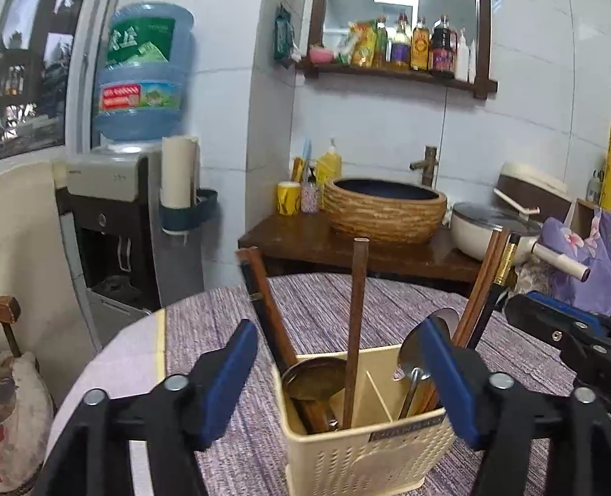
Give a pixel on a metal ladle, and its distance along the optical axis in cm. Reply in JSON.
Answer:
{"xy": [313, 379], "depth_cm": 17.4}

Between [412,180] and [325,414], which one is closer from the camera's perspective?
[325,414]

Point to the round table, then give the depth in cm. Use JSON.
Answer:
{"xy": [248, 481], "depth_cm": 23.2}

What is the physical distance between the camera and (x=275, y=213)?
1098 millimetres

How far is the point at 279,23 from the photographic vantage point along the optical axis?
76.5 centimetres

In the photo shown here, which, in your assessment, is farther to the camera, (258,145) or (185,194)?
(258,145)

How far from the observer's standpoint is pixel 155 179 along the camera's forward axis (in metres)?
0.67

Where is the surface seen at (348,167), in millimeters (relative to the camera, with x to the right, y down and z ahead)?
(163, -316, 1159)

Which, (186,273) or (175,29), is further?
(186,273)

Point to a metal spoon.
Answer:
[413, 351]

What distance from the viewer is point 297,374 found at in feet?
0.56

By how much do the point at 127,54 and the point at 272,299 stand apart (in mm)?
761

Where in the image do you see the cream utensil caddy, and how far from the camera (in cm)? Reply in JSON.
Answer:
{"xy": [368, 451], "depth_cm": 16.0}

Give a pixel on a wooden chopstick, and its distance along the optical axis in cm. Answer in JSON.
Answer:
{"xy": [356, 321], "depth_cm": 15.7}

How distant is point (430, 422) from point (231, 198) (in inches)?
32.49

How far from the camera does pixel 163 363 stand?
37.1cm

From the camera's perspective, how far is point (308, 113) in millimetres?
1124

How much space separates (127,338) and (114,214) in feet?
1.32

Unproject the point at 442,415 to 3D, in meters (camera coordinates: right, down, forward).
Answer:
(0.084, 0.108, 0.159)

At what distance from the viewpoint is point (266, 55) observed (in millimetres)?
788

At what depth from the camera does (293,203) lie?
42.75 inches

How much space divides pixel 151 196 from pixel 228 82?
0.39 meters
